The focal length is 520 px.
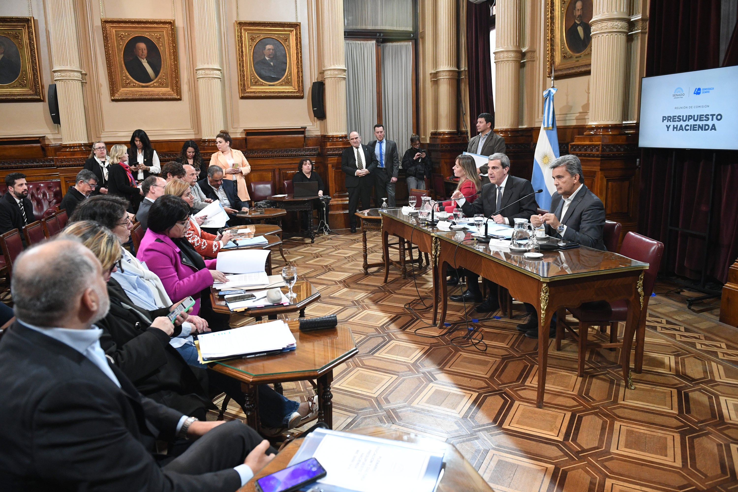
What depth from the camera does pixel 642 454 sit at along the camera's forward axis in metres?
2.58

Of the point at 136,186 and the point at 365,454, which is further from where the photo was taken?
the point at 136,186

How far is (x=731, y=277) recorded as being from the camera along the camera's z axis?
4.22 meters

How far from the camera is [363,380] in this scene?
11.6ft

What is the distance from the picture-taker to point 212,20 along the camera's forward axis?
841 centimetres

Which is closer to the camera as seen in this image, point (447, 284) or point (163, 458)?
point (163, 458)

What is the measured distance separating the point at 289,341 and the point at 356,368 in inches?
62.5

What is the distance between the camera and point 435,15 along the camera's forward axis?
31.6 ft

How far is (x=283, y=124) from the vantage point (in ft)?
30.1

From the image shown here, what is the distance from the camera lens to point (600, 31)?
17.8ft

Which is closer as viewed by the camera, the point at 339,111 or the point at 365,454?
the point at 365,454

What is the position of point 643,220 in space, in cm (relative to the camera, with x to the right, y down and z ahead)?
(297, -28, 563)

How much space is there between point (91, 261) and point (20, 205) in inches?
209

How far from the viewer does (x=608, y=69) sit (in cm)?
543

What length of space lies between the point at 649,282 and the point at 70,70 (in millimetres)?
8470

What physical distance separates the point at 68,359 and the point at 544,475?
6.99 feet

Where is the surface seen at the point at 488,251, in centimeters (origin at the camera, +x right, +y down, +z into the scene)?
(80, 3, 347)

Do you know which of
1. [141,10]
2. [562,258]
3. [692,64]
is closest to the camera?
[562,258]

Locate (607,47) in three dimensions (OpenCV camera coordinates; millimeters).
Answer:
(2480, -2058, 5406)

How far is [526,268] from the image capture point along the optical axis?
297 centimetres

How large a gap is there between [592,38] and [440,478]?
5524mm

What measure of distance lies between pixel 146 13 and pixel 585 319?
829 cm

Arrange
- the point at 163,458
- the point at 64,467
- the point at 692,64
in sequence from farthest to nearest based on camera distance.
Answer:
the point at 692,64
the point at 163,458
the point at 64,467
